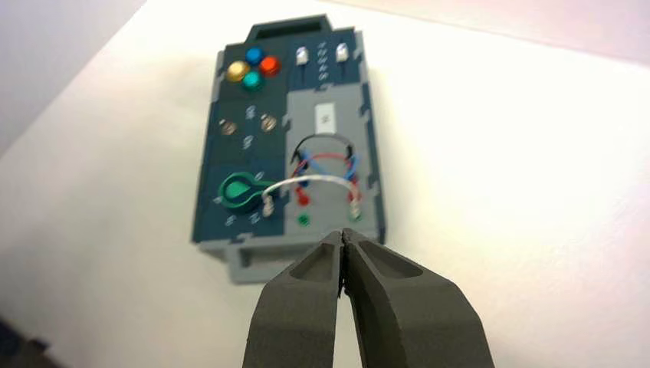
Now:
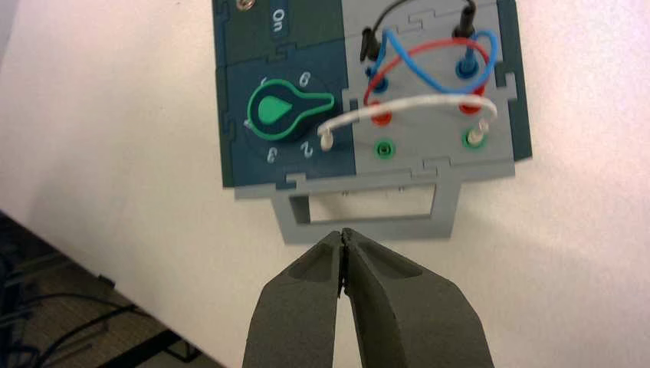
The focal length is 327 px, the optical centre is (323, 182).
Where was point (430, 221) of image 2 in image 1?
hidden
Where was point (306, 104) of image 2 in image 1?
[259, 187]
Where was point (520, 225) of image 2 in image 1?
hidden
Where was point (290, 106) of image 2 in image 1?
[248, 187]
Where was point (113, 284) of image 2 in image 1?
[48, 345]
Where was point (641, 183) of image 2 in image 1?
[464, 259]
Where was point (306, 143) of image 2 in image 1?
[253, 215]
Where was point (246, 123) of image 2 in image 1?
[216, 199]
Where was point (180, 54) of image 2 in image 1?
[170, 158]
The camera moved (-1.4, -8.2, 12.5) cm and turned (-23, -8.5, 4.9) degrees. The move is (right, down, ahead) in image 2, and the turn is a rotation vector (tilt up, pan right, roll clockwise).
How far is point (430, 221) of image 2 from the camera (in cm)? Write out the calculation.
Match in image 1: hidden, so can't triangulate
Depth by eye ≈ 21.9 cm
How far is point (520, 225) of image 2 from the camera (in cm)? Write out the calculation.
Match in image 1: hidden, so can't triangulate
Depth by eye ≈ 27.9 cm
